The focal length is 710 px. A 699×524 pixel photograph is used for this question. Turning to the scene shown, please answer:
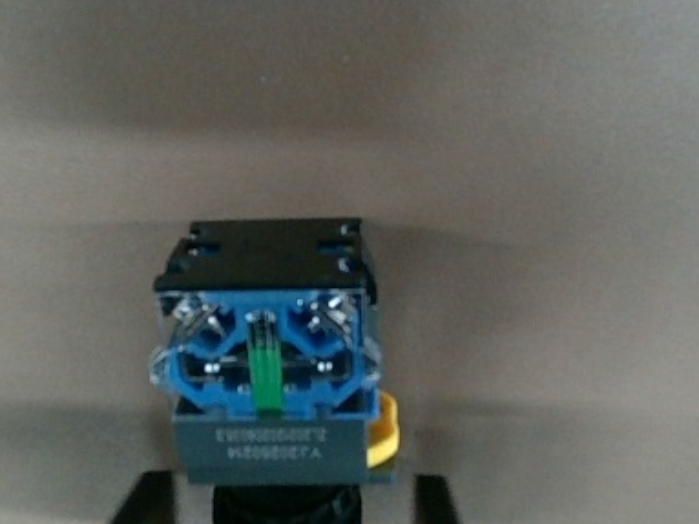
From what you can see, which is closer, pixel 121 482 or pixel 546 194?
pixel 546 194

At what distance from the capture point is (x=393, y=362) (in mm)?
147

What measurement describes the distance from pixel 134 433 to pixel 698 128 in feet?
0.42

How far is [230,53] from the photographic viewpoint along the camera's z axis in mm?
119

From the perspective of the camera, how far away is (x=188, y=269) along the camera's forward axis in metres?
0.11

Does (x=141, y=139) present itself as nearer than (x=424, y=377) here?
Yes

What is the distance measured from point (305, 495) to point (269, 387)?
0.086 feet

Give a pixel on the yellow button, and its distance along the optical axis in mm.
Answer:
(276, 453), 120 mm

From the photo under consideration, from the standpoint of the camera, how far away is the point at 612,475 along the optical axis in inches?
6.30

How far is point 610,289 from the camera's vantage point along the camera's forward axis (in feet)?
0.46

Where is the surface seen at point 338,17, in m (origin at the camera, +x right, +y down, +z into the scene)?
(-0.002, -0.041, 0.117)

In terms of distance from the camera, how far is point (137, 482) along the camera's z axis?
0.15 metres

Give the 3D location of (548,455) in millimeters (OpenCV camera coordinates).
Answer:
(44, 43, 157)

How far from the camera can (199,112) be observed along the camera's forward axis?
12.4 centimetres

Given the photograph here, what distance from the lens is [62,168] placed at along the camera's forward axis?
12.8 cm

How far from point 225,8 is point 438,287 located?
65 mm

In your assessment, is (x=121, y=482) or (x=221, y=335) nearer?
(x=221, y=335)

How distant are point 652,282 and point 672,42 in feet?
0.15
